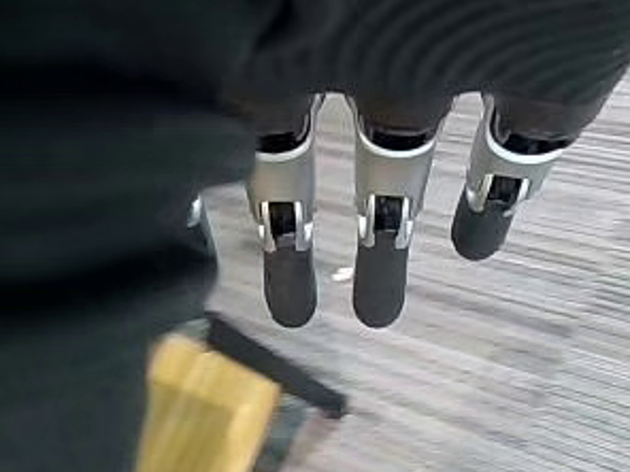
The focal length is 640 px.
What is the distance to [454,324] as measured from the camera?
60.8cm

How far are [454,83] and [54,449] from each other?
0.056 m

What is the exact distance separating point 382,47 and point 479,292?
56.9cm

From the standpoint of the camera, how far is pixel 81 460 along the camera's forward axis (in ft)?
0.180

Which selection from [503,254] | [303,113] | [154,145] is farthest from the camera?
[503,254]

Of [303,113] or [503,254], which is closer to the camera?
[303,113]

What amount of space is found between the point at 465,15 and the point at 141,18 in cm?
3.1

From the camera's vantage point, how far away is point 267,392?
22.31 inches

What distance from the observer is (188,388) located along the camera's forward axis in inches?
22.66

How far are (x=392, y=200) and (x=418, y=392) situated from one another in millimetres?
483

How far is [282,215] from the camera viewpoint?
152mm

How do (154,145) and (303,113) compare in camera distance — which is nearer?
(154,145)

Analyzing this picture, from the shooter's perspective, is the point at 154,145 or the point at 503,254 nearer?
the point at 154,145

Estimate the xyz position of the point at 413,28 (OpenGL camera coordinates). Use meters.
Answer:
(0.010, 0.020, -0.066)

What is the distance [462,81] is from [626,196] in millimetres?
584

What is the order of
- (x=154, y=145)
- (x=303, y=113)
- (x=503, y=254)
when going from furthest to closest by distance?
1. (x=503, y=254)
2. (x=303, y=113)
3. (x=154, y=145)

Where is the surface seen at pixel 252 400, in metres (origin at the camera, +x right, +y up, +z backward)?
(-0.057, -0.147, -0.560)

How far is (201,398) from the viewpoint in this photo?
0.568 meters

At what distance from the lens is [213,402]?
1.846 ft

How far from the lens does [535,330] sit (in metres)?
0.573

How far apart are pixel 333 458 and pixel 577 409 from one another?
0.231 meters

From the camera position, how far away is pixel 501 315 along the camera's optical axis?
59.2 cm

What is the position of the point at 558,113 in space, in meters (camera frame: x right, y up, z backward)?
(0.037, 0.018, -0.101)
